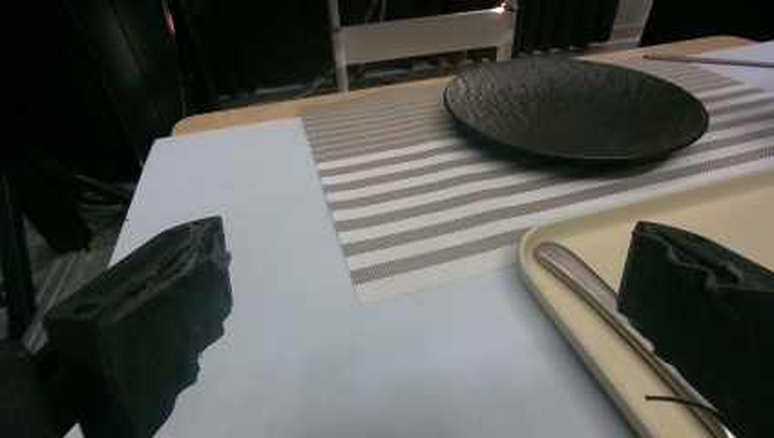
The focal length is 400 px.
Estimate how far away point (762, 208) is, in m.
0.25
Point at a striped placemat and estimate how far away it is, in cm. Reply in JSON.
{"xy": [437, 203], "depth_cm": 27.0}
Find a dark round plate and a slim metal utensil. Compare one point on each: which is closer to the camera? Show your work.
Dark round plate: pixel (557, 106), depth ≈ 36.1 cm
Slim metal utensil: pixel (559, 260), depth ≈ 21.5 cm
Compare the depths: 21.5 < 36.1
Closer to the camera: slim metal utensil
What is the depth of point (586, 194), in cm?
27.1
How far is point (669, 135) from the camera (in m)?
0.29
